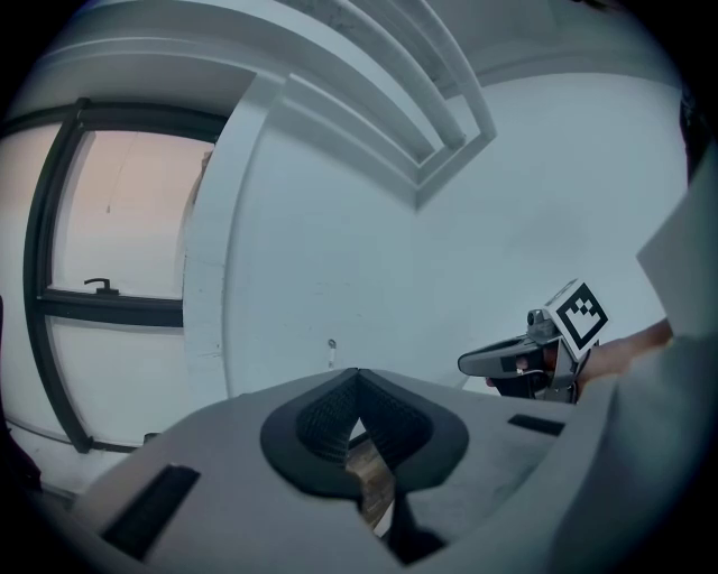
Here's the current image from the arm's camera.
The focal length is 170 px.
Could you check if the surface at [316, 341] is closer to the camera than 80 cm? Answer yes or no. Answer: yes
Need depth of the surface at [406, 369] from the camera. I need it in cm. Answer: approximately 98.1 cm
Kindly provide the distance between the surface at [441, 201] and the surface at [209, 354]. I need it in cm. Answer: approximately 126.0 cm
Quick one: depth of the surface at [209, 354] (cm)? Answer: approximately 36.7 cm
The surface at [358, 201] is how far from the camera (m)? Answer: approximately 0.704 m
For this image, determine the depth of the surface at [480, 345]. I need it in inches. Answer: approximately 26.9 in
